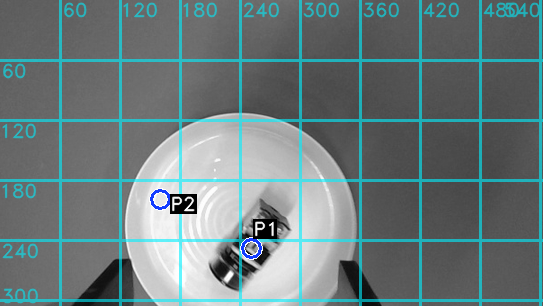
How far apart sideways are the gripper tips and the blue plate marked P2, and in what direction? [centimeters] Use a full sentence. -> Centering the tool tip on the blue plate marked P2 calls for a sideways translation of 7 centimetres left.
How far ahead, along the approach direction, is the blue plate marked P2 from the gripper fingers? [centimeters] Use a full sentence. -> In the pointing direction, the distance still to close between the jaws and the blue plate marked P2 is 13 centimetres.
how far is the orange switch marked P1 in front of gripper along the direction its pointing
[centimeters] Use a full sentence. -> The fingertips would draw even with the orange switch marked P1 after a forward move of 10 centimetres.
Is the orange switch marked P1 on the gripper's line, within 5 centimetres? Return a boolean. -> true
